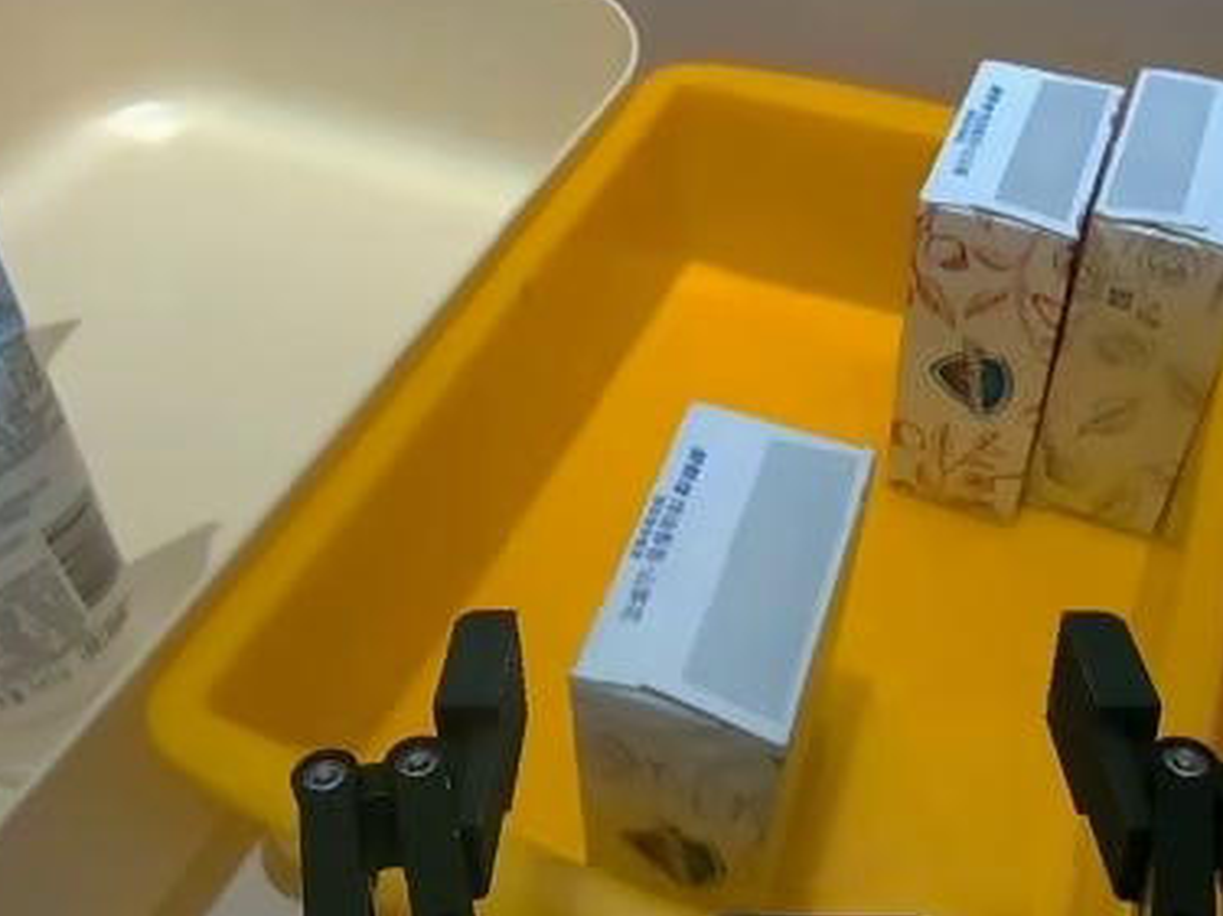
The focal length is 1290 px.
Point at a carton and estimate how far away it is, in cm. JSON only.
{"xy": [1175, 242], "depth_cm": 26.7}
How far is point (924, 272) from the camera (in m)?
0.290
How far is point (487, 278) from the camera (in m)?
0.308
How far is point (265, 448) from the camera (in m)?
0.370
